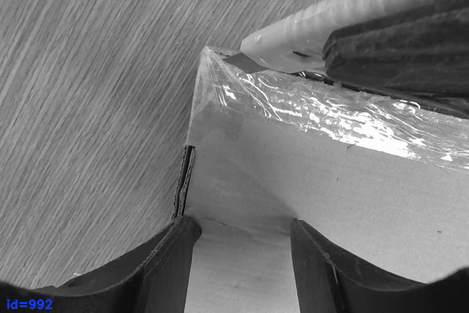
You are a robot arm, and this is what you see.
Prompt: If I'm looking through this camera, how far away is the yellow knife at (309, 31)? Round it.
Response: Maybe 7 cm.

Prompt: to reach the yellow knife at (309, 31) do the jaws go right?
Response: yes

